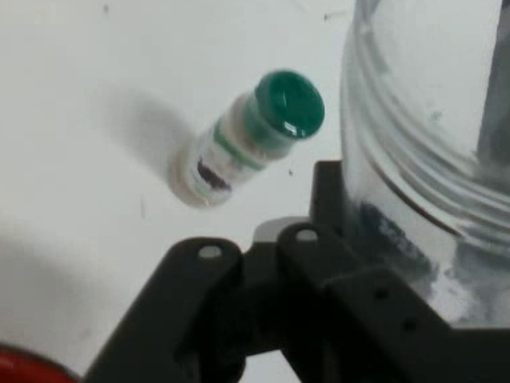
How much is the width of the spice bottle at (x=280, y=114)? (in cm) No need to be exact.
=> I'd put it at 3cm.
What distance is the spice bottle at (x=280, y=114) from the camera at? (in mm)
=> Looks like 378mm.
